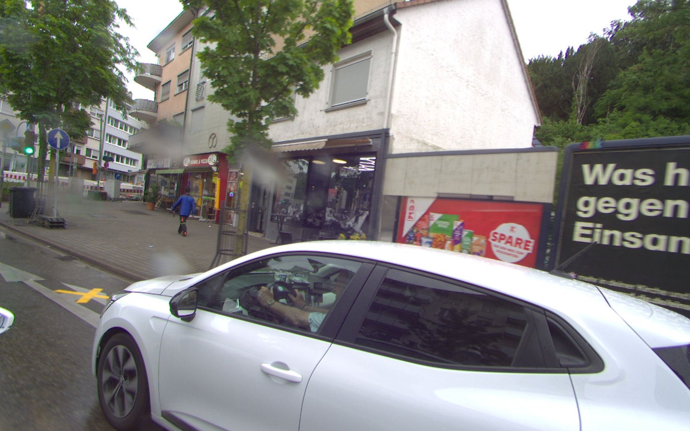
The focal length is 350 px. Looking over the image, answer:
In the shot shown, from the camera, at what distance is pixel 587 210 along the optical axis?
614 cm

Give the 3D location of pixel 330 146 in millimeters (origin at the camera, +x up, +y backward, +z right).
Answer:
(2558, -11907, -556)

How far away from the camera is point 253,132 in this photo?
640 cm

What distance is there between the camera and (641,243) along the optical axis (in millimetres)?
5533

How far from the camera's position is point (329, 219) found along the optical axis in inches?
462

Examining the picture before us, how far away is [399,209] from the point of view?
935 cm

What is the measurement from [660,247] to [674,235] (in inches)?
8.8

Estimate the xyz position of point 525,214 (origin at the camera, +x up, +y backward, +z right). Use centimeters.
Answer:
(19, -694, 349)

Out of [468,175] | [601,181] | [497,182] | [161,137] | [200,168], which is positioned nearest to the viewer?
[601,181]

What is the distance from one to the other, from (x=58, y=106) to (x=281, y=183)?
756 cm

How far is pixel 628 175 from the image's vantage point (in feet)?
18.8

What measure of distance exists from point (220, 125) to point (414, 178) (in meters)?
13.0

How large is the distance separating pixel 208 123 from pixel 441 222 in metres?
15.8

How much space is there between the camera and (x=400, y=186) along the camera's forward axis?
9.40 m

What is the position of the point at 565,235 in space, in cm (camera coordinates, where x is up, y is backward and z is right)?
(-18, -630, 388)

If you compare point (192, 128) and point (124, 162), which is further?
point (124, 162)

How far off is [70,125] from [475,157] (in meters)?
12.7

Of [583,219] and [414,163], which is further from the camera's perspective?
[414,163]

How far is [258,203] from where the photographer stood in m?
15.8

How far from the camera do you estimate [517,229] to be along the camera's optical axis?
7.00 m

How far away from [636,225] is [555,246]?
120cm

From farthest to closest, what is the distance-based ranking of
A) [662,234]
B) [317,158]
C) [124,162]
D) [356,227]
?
[124,162]
[317,158]
[356,227]
[662,234]

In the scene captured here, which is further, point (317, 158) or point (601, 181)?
point (317, 158)
